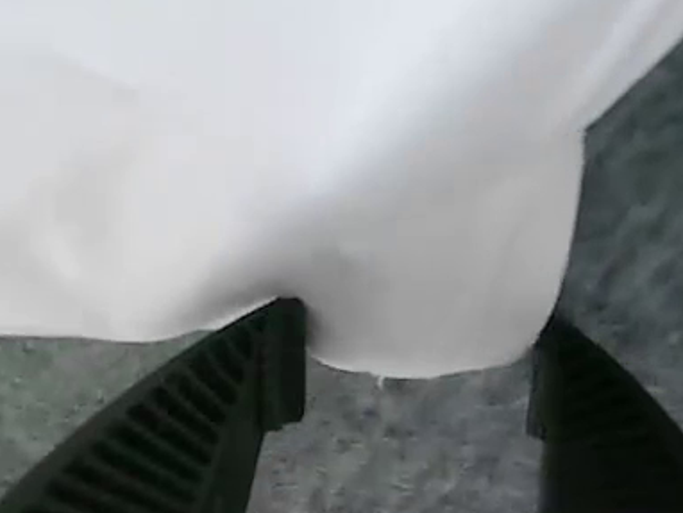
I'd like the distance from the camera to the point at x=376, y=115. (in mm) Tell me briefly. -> The point at x=376, y=115 is at a depth of 96 mm.
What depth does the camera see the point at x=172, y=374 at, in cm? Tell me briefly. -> The camera is separated from the point at x=172, y=374 by 10.8 cm.
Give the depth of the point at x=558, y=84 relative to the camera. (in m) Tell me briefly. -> In this image, the depth of the point at x=558, y=84 is roughly 0.088 m.
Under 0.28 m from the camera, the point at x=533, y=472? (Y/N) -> Y
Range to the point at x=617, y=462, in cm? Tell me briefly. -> The point at x=617, y=462 has a depth from the camera of 9.3 cm.
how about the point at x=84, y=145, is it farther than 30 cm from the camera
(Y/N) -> N
